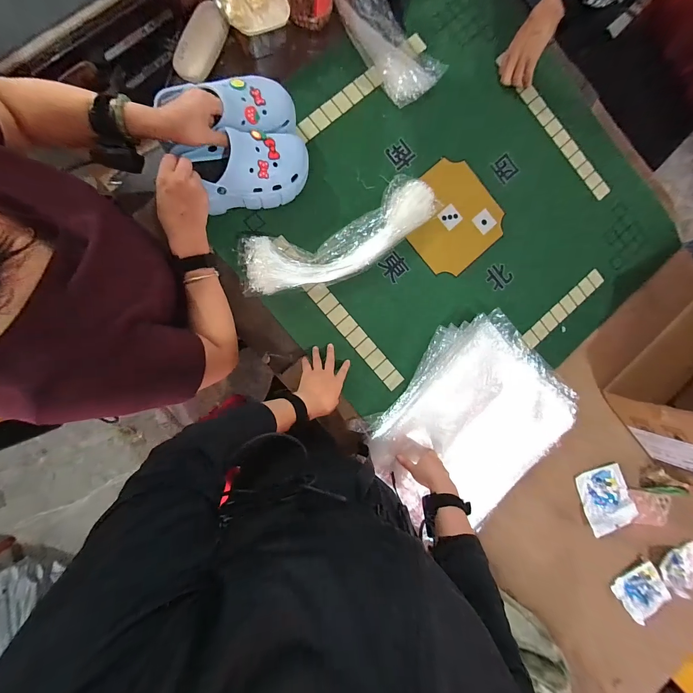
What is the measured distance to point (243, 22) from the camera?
1.786ft

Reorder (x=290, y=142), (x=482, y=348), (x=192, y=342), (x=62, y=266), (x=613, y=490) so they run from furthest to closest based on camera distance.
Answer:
(x=613, y=490)
(x=482, y=348)
(x=290, y=142)
(x=192, y=342)
(x=62, y=266)

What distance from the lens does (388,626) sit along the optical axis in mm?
207

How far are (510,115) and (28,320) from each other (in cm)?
90.8

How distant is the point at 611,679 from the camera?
0.701 metres

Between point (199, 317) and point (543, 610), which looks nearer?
point (199, 317)

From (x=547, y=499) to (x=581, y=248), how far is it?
22.71 inches

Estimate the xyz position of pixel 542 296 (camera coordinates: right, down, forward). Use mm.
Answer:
(445, -112, 701)

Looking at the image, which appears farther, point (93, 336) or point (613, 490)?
point (613, 490)

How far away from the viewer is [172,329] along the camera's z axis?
0.465 metres

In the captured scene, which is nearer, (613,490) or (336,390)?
(336,390)

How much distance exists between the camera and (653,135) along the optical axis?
0.978 metres

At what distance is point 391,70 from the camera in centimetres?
62.4

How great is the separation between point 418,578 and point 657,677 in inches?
38.53

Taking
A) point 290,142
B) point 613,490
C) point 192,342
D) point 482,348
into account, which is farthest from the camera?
point 613,490

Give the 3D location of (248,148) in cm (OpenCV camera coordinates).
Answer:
(-16.6, -33.5, 52.1)

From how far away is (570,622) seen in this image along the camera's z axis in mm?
712

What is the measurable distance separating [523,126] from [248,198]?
616 millimetres

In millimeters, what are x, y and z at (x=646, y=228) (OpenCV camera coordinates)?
(662, -260, 682)

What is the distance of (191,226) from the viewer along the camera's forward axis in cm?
50.1

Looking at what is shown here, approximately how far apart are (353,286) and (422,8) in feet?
1.938

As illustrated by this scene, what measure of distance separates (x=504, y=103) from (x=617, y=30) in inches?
29.48

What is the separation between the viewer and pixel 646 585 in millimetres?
709
